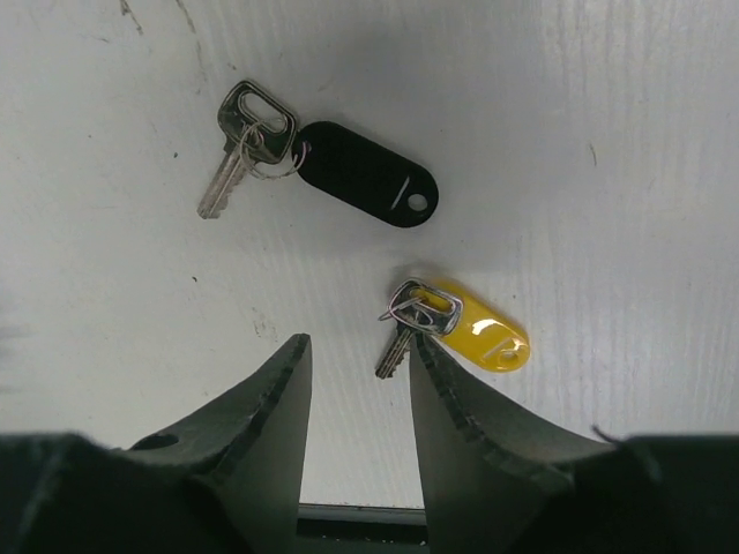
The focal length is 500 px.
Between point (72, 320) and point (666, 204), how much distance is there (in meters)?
0.235

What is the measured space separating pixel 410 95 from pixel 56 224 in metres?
0.147

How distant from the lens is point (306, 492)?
0.254 meters

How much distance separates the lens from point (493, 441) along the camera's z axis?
6.9 centimetres

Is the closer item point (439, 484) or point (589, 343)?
point (439, 484)

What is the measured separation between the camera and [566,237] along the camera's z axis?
156 millimetres

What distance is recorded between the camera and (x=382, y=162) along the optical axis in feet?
0.498

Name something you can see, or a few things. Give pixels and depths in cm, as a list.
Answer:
- yellow head cover [464, 326]: 17.8 cm
- black key tag [336, 162]: 15.4 cm

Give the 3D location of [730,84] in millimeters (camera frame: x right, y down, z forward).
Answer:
(92, -49, 127)

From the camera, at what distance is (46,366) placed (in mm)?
240

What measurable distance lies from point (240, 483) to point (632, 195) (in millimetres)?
135

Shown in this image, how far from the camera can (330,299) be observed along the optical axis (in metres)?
0.187

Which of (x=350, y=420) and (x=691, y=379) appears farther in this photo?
(x=350, y=420)

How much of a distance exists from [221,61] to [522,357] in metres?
0.141

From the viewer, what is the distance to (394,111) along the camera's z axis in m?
0.146

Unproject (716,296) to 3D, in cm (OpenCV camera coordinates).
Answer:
(11.0, 0.6, 15.7)

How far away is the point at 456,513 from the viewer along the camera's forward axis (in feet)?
0.238

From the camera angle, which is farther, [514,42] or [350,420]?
[350,420]
